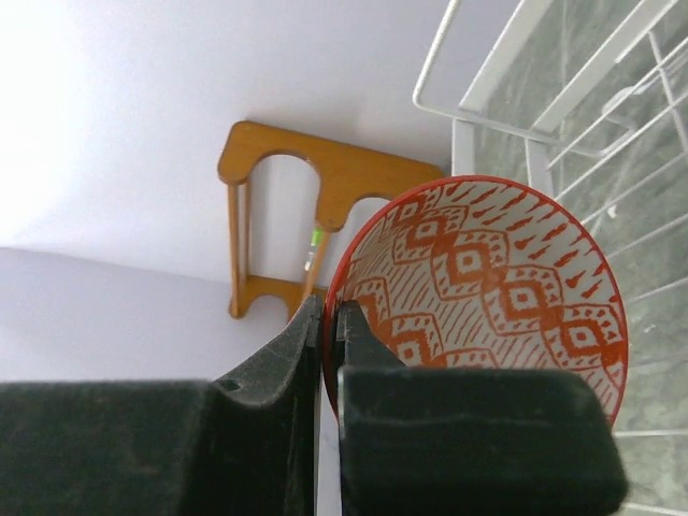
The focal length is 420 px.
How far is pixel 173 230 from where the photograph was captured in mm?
829

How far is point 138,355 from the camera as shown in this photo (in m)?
0.892

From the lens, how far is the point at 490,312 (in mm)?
176

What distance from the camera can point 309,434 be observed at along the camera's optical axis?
0.062 metres

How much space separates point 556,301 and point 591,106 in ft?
0.682

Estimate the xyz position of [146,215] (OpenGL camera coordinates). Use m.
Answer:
(-0.385, 0.074, -0.789)

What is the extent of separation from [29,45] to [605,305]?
25.13 inches

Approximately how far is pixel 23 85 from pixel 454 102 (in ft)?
1.827

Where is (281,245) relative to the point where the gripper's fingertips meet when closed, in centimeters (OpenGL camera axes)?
(-14.3, 3.6, -72.3)

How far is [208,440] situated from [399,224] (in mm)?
133

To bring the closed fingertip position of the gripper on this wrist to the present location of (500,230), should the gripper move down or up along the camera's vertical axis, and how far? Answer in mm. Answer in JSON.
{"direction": "up", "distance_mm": 27}

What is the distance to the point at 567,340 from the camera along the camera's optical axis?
0.547ft

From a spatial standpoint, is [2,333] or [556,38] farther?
[2,333]

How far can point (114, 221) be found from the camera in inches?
32.02

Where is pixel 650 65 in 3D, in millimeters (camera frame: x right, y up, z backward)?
(184, 117, -257)

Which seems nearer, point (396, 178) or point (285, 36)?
point (285, 36)

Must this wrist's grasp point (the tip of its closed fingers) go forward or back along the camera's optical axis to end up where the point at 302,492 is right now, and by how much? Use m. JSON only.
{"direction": "back", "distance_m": 0.077}

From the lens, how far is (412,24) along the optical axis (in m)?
0.442

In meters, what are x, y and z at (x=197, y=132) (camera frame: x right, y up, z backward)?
(-0.221, 0.174, -0.600)

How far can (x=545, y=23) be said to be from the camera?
39.8 centimetres

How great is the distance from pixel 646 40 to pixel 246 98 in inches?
16.97

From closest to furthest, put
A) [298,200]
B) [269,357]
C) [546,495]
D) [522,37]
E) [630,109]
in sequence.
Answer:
[546,495]
[269,357]
[522,37]
[630,109]
[298,200]

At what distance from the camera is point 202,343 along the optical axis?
0.931 metres

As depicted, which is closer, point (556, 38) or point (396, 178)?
point (556, 38)

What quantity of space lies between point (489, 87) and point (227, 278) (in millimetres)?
846

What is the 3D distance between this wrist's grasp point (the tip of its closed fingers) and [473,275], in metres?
0.061

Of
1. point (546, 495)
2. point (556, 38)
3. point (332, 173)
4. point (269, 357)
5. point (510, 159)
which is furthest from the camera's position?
point (332, 173)
